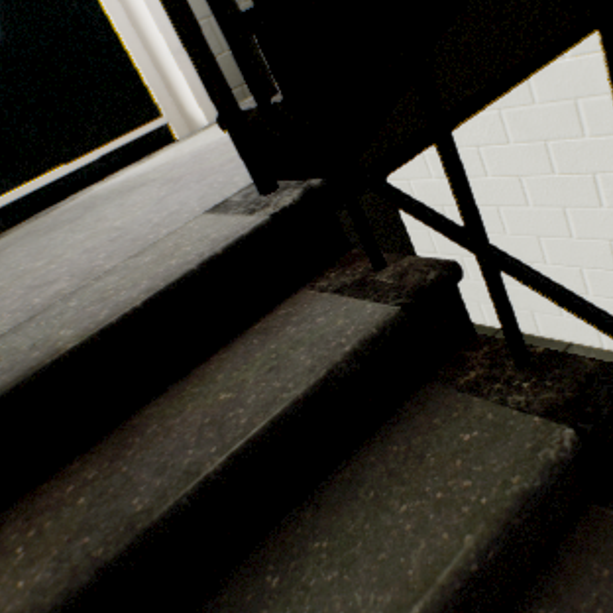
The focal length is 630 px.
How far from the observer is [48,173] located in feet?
9.64

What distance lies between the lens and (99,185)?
9.05 ft

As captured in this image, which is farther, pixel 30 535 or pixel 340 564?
pixel 30 535

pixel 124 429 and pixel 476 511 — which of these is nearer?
pixel 476 511

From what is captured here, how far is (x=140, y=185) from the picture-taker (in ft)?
7.53

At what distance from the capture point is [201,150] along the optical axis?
244cm

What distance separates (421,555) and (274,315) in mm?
591

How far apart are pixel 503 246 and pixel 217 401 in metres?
2.52

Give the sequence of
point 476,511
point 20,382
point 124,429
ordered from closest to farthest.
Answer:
point 476,511
point 20,382
point 124,429

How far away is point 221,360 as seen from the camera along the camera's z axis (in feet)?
4.02

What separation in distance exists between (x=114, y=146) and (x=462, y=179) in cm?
246

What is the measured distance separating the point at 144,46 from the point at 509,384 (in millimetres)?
2635

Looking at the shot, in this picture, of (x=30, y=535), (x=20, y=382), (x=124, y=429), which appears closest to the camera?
(x=30, y=535)

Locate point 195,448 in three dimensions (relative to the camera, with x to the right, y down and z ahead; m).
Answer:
(-0.16, 0.22, 1.00)

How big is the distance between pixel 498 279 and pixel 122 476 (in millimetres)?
668

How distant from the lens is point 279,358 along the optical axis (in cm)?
112

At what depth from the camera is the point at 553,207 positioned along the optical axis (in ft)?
9.27

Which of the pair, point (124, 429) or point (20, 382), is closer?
point (20, 382)

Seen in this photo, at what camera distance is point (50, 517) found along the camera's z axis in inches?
40.2

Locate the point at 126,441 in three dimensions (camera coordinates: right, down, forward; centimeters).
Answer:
(-29, 23, 112)

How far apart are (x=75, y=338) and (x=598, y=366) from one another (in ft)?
2.87

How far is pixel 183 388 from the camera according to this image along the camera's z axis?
1.20m

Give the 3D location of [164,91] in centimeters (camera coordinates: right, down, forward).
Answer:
(-66, -104, 312)
